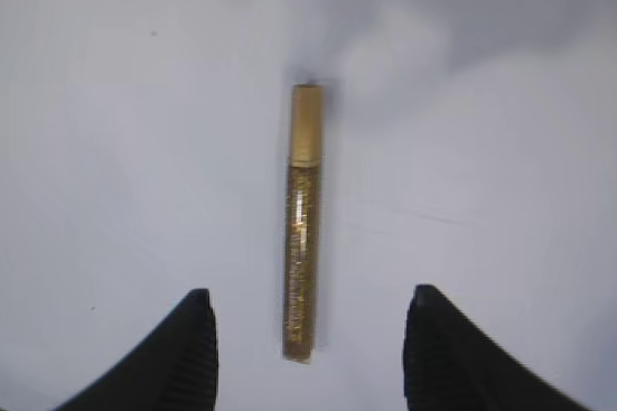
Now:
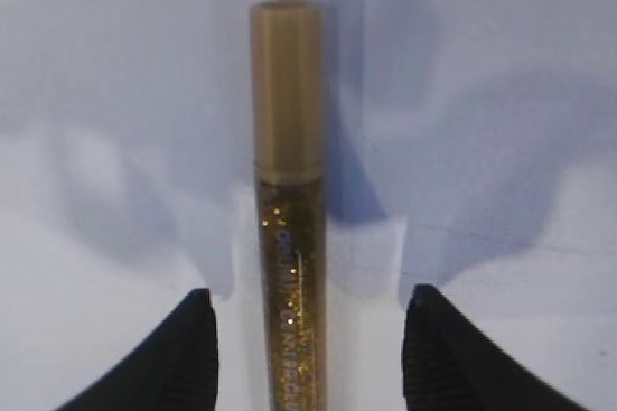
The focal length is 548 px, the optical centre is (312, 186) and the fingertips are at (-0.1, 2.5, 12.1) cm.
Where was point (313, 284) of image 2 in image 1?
[312, 221]
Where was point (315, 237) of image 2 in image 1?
[315, 196]
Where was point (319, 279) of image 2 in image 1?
[316, 218]
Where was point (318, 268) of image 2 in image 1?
[315, 212]
